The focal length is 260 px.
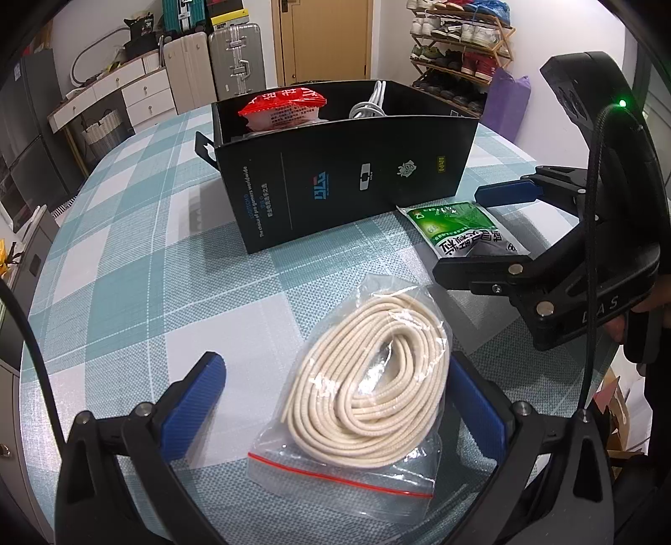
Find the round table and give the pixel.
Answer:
[126, 260]

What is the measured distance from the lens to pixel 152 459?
4.2cm

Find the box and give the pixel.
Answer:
(348,185)

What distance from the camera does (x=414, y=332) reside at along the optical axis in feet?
0.338

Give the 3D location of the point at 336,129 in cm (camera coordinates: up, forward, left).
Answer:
(7.5, 11.4, -0.1)

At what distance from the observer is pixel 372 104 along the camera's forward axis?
15.9 cm

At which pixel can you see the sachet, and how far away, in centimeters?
[457, 229], 15.2 centimeters

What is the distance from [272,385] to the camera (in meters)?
0.109

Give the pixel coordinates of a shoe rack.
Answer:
(457, 46)

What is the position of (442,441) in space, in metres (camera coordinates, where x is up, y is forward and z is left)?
(-0.073, 0.092, -0.049)

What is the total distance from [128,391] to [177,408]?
0.072 m

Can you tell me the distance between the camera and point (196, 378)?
3.32 inches

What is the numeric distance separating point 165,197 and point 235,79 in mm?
1683

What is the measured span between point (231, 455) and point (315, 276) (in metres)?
0.104

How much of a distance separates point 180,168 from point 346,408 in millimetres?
289

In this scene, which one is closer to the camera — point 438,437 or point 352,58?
point 438,437

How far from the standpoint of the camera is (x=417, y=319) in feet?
0.351

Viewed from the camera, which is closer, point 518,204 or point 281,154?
point 281,154

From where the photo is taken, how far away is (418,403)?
8.9 centimetres

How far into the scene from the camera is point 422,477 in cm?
8.2

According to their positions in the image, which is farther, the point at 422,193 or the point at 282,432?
the point at 422,193
